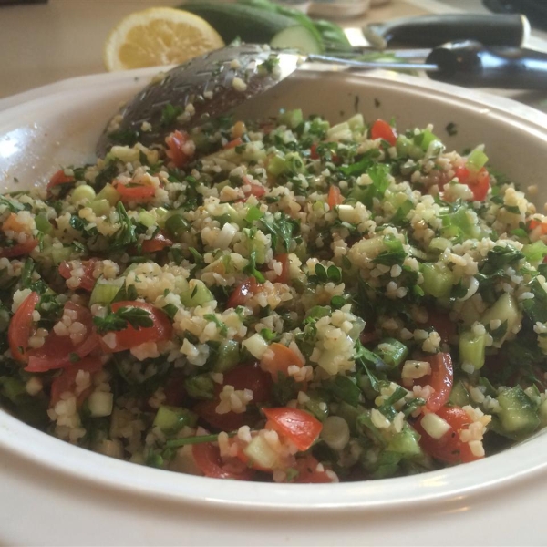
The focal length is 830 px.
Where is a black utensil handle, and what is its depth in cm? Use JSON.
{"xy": [455, 30], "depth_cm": 48.8}
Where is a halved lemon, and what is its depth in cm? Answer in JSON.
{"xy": [158, 39], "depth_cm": 42.0}
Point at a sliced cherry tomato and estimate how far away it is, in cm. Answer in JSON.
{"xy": [64, 345], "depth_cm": 28.4}
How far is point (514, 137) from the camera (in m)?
0.36
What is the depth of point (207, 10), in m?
0.48
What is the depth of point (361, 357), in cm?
28.0
